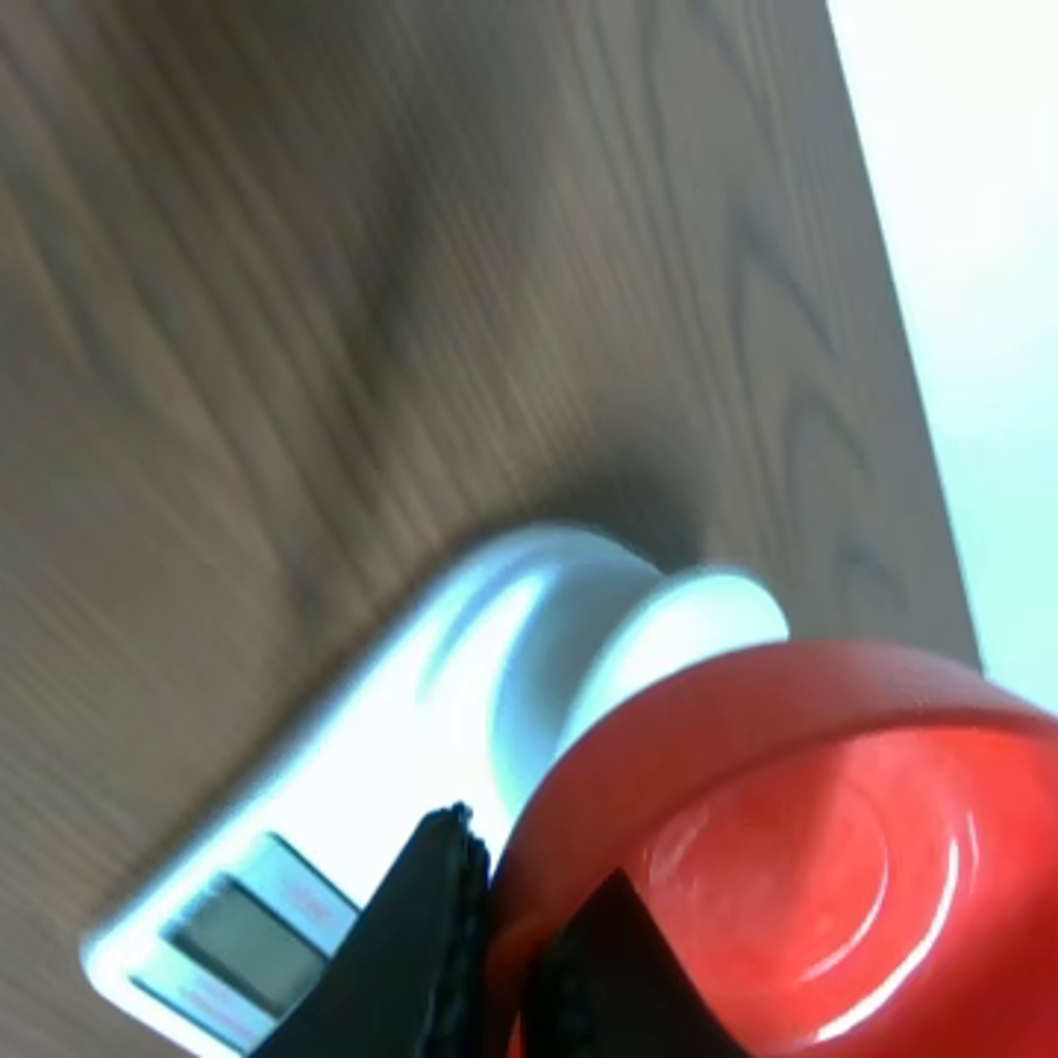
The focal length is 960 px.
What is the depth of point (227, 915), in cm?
27.7
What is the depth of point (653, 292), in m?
0.378
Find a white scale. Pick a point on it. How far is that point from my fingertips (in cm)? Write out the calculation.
Where the fingertips would meet: pixel (509, 868), depth ≈ 9.5 cm
White scale: pixel (551, 627), depth ≈ 29.9 cm
Ahead = object depth - fingertip depth = 29.9 - 9.5 = 20.4 cm
Right of the fingertips ≈ 1.1 cm
Down from the fingertips ≈ -0.4 cm
Distance = sqrt(ahead^2 + right^2 + down^2) = sqrt(20.4^2 + 1.1^2 + (-0.4)^2) = 20.4 cm
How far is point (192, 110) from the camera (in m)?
0.246
